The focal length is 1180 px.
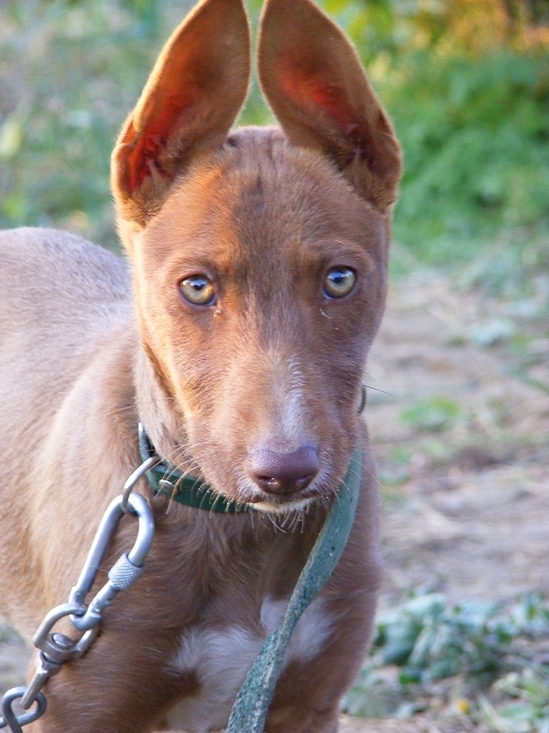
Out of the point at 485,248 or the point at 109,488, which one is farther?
the point at 485,248

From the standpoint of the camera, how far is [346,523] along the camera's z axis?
2734 millimetres

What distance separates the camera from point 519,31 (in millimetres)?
9508

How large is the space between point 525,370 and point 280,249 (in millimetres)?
4418

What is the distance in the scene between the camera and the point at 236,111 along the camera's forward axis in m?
2.63

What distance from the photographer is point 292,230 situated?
2432 mm

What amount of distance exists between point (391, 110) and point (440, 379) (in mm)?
3318

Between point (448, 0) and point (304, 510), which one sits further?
point (448, 0)

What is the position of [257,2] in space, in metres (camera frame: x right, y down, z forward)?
(-0.11, -2.39, 7.79)

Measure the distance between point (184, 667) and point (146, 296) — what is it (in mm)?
857

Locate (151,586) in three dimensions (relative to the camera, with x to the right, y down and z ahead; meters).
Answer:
(-0.28, 0.50, 2.69)

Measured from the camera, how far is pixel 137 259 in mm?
2689

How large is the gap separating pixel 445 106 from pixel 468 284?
1.75 metres

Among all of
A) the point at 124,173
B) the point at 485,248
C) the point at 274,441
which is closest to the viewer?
the point at 274,441

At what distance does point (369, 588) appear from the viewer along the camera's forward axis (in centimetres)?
294

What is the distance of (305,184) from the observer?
256 centimetres

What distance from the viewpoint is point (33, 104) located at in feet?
26.7

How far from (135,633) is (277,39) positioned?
1.37 m

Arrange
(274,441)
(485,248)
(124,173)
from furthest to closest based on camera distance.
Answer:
(485,248), (124,173), (274,441)

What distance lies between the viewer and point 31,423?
3.29 m

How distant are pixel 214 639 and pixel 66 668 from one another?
0.34m

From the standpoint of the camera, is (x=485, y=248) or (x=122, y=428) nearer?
(x=122, y=428)

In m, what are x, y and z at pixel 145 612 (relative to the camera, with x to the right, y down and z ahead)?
(-0.29, 0.56, 2.68)
